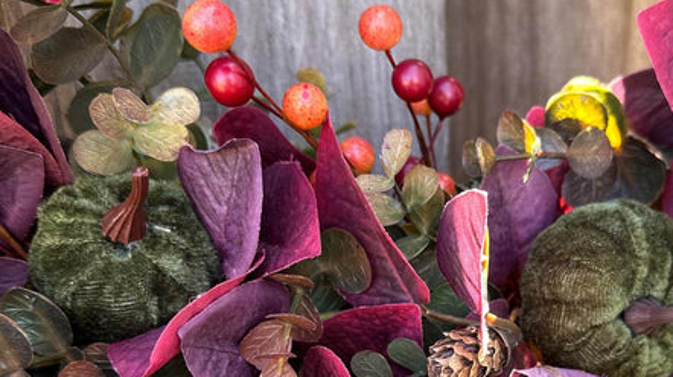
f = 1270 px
Checking: how far is the green velvet pumpkin @ x=606, y=288 from my camera right now? Roughly is fine. -> 0.35 meters
